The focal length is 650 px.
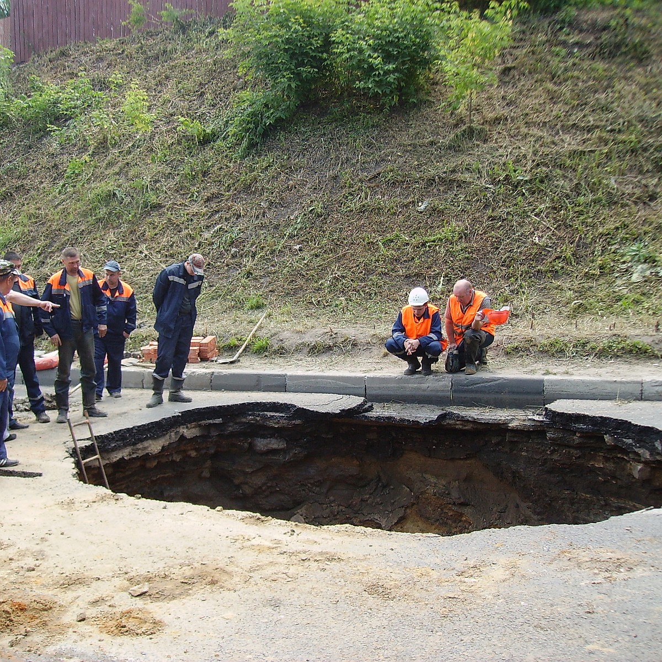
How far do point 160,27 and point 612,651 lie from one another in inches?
703

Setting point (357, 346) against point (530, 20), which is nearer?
point (357, 346)

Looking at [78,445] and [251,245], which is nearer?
[78,445]

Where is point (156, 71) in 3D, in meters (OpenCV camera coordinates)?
(-4.23, -6.30, 15.88)

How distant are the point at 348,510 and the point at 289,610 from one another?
391 centimetres

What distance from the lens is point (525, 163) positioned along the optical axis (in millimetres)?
10789

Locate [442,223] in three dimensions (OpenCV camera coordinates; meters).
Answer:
(1.80, -1.74, 10.62)

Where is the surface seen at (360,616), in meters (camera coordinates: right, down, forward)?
(0.15, 1.42, 3.24)

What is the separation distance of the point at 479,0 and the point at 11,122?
1135cm

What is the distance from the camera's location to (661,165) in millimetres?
10203

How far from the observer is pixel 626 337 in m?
7.80

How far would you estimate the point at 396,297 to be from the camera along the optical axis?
991 cm

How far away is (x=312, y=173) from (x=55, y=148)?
6.70 metres

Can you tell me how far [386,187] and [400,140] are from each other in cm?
115

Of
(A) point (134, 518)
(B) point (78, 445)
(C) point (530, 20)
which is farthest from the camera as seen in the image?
(C) point (530, 20)

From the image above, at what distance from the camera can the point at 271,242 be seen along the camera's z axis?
11.4 metres

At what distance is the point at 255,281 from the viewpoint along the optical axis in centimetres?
1088

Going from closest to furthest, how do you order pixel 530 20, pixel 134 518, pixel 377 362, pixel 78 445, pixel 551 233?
pixel 134 518
pixel 78 445
pixel 377 362
pixel 551 233
pixel 530 20

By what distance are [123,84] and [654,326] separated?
526 inches

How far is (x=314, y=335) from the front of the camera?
9242mm

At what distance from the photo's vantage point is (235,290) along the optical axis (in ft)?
35.4

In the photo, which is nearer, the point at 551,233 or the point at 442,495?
the point at 442,495

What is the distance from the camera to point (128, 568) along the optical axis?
3.83m
